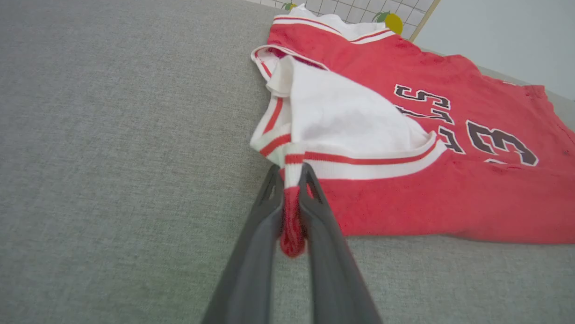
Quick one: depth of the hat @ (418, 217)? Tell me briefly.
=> I don't see the hat anywhere in the frame.
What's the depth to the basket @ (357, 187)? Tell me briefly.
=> The camera can't see the basket from here.
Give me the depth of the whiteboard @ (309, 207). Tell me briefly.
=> I can't see the whiteboard here.
In this image, which is closer: the spot at pixel (122, 157) or the spot at pixel (39, 45)? Tell me briefly.
=> I'd say the spot at pixel (122, 157).
